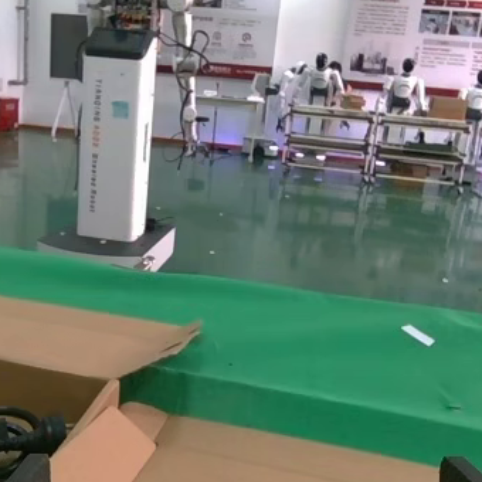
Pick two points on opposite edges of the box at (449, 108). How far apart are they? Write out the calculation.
Physical span ≈ 33.3 cm
Edges: (431, 106), (465, 110)
Span in pixels = sqrt((465 - 431)^2 + (110 - 106)^2) = 34 px
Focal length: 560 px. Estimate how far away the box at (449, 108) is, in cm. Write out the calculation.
Depth = focal length * physical span / span in pixels = 560 * 33.3 / 34 = 548.5 cm
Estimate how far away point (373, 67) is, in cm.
618.6
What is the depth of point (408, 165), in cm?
590.6
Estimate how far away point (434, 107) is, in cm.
578.7
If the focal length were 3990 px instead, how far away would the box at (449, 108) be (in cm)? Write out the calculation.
Depth = focal length * physical span / span in pixels = 3990 * 33.3 / 34 = 3907.9 cm
